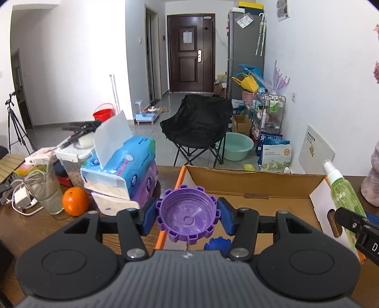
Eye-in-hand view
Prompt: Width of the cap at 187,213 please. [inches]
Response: 1.8

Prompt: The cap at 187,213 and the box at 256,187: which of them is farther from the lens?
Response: box

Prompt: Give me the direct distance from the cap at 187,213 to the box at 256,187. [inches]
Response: 10.5

